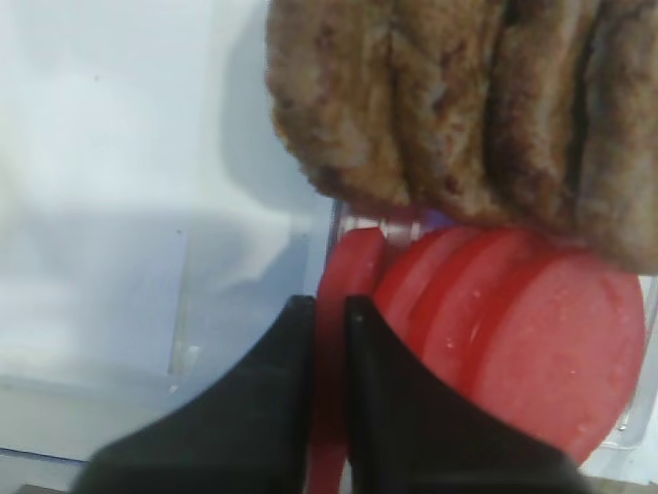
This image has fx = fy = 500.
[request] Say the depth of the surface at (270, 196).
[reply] About 7 inches
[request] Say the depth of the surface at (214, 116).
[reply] About 7 inches
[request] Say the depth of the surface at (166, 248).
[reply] About 7 inches
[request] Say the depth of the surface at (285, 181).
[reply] About 7 inches
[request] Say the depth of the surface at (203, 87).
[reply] About 7 inches
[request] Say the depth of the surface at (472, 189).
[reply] About 5 inches
